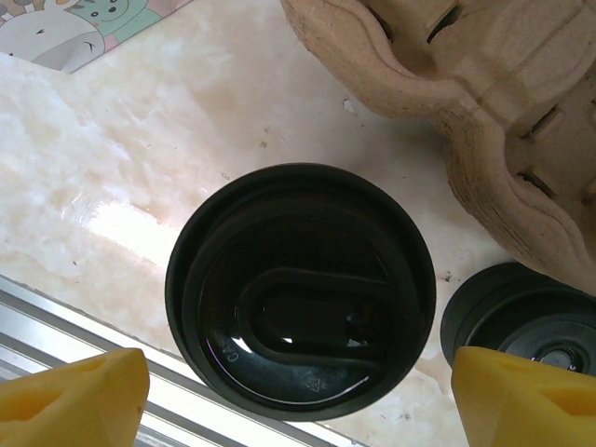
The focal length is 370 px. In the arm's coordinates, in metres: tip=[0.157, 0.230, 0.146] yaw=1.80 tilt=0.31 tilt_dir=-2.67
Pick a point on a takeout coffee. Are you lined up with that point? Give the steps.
Takeout coffee: at (300, 290)
Going straight down, the gripper lands at: (304, 338)
Error right in the image ≈ -0.001 m
Error up in the image ≈ 0.015 m
Image right, in the arm's axes = (cos(yaw), sin(yaw)) = (cos(1.80), sin(1.80)) = (-0.227, 0.974)
Image up, in the arm's axes = (-sin(yaw), cos(yaw)) = (-0.974, -0.227)
Move = error right × image right + error up × image up = -0.001 × (-0.227, 0.974) + 0.015 × (-0.974, -0.227) = (-0.014, -0.004) m
Goal = tip + move = (0.157, 0.230) + (-0.014, -0.004) = (0.143, 0.226) m
Distance to move = √((-0.014)² + (-0.004)²) = 0.015 m
Lined up (within 0.02 m)? 0.015 < 0.02, so yes
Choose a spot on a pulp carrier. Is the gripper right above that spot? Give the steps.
Pulp carrier: at (483, 112)
Going straight down, the gripper lands at: (304, 338)
Error right in the image ≈ 0.065 m
Error up in the image ≈ 0.070 m
Image right, in the arm's axes = (cos(yaw), sin(yaw)) = (cos(1.80), sin(1.80)) = (-0.227, 0.974)
Image up, in the arm's axes = (-sin(yaw), cos(yaw)) = (-0.974, -0.227)
Move = error right × image right + error up × image up = 0.065 × (-0.227, 0.974) + 0.070 × (-0.974, -0.227) = (-0.083, 0.047) m
Goal = tip + move = (0.157, 0.230) + (-0.083, 0.047) = (0.074, 0.277) m
Distance to move = √((-0.083)² + 0.047²) = 0.095 m
Lined up (within 0.02 m)? 0.095 ≥ 0.02, so no
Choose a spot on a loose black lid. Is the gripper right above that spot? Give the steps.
Loose black lid: at (516, 322)
Going straight down, the gripper lands at: (304, 338)
Error right in the image ≈ 0.104 m
Error up in the image ≈ -0.027 m, ignoring height (the point only appears above the landing spot because of the viewpoint)
Image right, in the arm's axes = (cos(yaw), sin(yaw)) = (cos(1.80), sin(1.80)) = (-0.227, 0.974)
Image up, in the arm's axes = (-sin(yaw), cos(yaw)) = (-0.974, -0.227)
Move = error right × image right + error up × image up = 0.104 × (-0.227, 0.974) + (-0.027) × (-0.974, -0.227) = (0.003, 0.107) m
Goal = tip + move = (0.157, 0.230) + (0.003, 0.107) = (0.160, 0.337) m
Distance to move = √(0.003² + 0.107²) = 0.107 m
Lined up (within 0.02 m)? 0.107 ≥ 0.02, so no
